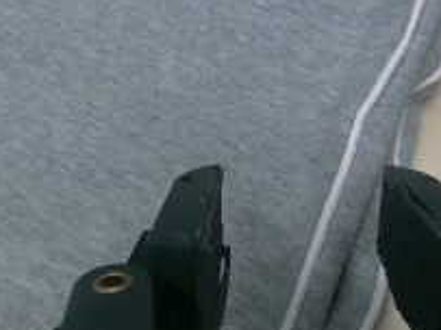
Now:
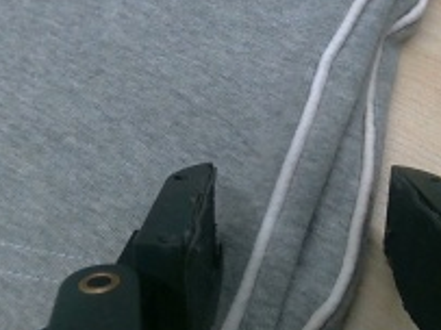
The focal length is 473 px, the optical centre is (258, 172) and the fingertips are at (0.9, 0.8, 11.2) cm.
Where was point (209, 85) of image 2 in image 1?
[253, 134]
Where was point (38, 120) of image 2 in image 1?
[102, 159]
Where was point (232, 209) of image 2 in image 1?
[274, 242]
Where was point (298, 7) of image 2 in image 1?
[333, 66]
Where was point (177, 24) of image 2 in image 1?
[224, 78]
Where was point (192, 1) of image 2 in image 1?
[238, 57]
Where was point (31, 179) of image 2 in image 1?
[95, 210]
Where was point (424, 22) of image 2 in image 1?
out of view
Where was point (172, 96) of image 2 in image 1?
[220, 142]
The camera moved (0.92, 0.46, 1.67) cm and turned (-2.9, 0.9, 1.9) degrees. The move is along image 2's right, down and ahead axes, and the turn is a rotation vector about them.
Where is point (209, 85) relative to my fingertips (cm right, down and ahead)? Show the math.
Match in image 1: (253, 134)
Lens distortion: small
Corrected for the turn = (253, 134) rotated by (2.9, -0.9, -1.9) degrees = (244, 110)
Parallax in x = 244 - 209 = 35 px
Pixels from centre = 244 - 258 = -14 px
Depth = (focal length · move right - pixels from centre · move ahead) / parallax = (473 · 0.92 - (-14) · 1.67) / 35 = (435.16 - (-23.38)) / 35 = 458.54 / 35 = 13.1 cm
Right of the camera = (x - centre x) · depth / focal length = (209 - 258) · 13.1 / 473 = -1.4 cm
Down from the camera = (y - centre y) · depth / focal length = (85 - 172) · 13.1 / 473 = -2.4 cm
Offset = (right, down, depth) - fingertips = (-1.4, -2.4, 13.1) - (0.9, 0.8, 11.2) = (-2.3, -3.2, 1.9) cm
If I closed now, would that point be between the fingertips? no
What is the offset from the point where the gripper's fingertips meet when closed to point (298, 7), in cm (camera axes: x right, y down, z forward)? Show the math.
Match in image 1: (333, 66)
Lens distortion: small
Corrected for the turn = (333, 66) rotated by (2.9, -0.9, -1.9) degrees = (322, 38)
Parallax in y = 38 - 7 = 31 px
Pixels from centre = 38 - 172 = -134 px
Depth = (focal length · move down - pixels from centre · move ahead) / parallax = (473 · 0.46 - (-134) · 1.67) / 31 = (217.58 - (-223.78)) / 31 = 441.36 / 31 = 14.2 cm
Right of the camera = (x - centre x) · depth / focal length = (298 - 258) · 14.2 / 473 = 1.2 cm
Down from the camera = (y - centre y) · depth / focal length = (7 - 172) · 14.2 / 473 = -5.0 cm
Offset = (right, down, depth) - fingertips = (1.2, -5.0, 14.2) - (0.9, 0.8, 11.2) = (0.3, -5.8, 3.0) cm
If I closed now, would that point be between the fingertips? no
